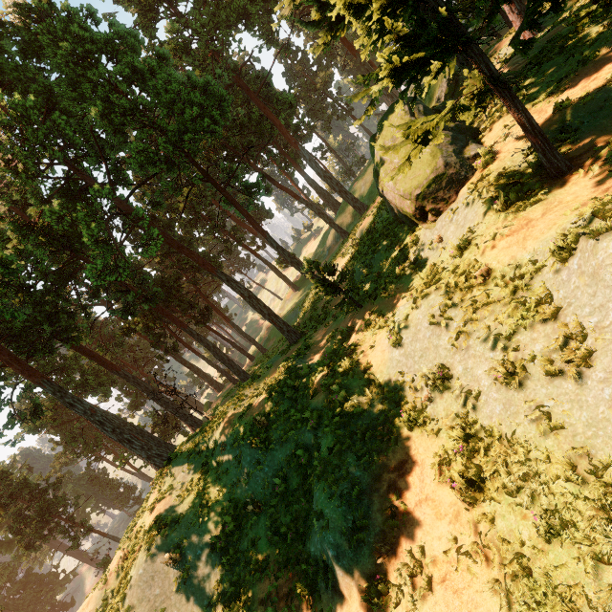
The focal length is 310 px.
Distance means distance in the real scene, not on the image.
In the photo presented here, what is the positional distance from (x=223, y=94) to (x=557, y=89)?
604 inches

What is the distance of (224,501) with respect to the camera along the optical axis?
13.0 m

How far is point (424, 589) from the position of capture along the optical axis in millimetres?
5520

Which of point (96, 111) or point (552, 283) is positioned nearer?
point (552, 283)

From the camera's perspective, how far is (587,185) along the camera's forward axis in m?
6.49

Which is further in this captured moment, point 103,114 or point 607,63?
point 103,114

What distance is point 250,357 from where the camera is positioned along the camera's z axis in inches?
1713

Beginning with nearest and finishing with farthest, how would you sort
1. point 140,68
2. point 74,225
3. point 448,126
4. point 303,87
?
point 448,126 → point 140,68 → point 74,225 → point 303,87

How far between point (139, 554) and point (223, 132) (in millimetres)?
35101

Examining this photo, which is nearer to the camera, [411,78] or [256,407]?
[411,78]

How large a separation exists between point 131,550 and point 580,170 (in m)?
21.2

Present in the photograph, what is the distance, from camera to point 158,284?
3753cm

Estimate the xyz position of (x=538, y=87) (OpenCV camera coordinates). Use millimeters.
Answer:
(7776, -7297, 10219)

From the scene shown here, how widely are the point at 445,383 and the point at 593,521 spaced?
11.9 ft

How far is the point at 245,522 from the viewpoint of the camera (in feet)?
38.3

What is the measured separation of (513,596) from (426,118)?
956 centimetres

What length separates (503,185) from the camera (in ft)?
27.7

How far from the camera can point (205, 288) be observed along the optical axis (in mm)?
62781

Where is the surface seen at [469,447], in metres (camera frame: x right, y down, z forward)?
(3.26, 2.82, 6.12)

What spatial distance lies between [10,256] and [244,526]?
1606 cm

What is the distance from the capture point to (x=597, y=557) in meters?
3.77

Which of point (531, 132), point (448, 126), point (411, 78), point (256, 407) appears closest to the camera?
point (411, 78)

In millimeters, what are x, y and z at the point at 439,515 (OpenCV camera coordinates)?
(2697, 4244, 6188)
